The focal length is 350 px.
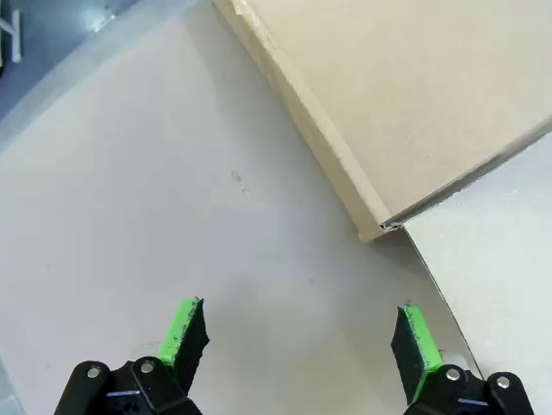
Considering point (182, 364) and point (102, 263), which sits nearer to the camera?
point (182, 364)

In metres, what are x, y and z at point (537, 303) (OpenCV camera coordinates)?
(0.107, 0.038, 0.112)

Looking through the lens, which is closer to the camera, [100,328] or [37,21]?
[100,328]

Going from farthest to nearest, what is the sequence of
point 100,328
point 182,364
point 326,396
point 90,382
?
point 100,328 > point 326,396 > point 182,364 > point 90,382

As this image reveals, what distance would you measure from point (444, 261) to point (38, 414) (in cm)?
38.3

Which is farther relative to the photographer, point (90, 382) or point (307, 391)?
point (307, 391)

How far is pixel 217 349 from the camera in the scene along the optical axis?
239 millimetres

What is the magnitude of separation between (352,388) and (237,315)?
0.320 feet

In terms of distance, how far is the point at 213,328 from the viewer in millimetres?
242

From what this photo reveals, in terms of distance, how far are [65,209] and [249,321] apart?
0.625ft

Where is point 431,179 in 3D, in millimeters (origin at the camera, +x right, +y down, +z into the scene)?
(57, -11, 121)

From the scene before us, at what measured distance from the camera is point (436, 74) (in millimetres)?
118

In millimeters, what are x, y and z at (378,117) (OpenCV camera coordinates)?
(39, -35, 130)

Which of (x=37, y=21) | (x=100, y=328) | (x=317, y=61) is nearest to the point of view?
(x=317, y=61)

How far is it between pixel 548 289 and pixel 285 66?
0.487ft

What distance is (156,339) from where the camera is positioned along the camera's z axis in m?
0.247

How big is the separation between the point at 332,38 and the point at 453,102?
0.056 metres

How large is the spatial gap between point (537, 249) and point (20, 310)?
15.75 inches

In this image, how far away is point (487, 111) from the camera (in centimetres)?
10.9

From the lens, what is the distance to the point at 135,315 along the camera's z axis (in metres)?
0.253

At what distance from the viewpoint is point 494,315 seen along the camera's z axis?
0.114 metres

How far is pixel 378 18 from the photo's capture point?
0.417 feet

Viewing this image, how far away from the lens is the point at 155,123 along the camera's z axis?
27.3 cm
